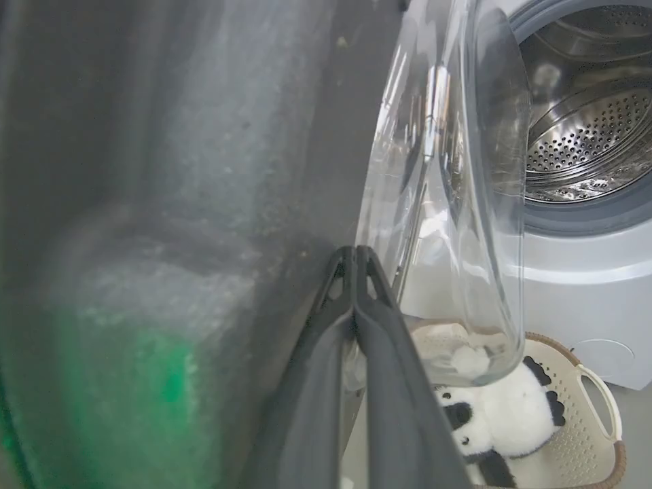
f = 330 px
- Let me know how far beyond point (572, 444) point (567, 329) sits along the viewing direction. Measure in cm. Roughly is fine. Don't use digits.
- Nine centimetres
- Let me know how far beyond point (619, 206) point (619, 134) sits along the viewing direction. Measure in cm. Roughly is fine. Don't use digits.
- Twenty-one centimetres
- Depth of point (578, 205) from the viewer? Measure in cm. Roughly is fine. Don't use digits.
- Forty-six centimetres
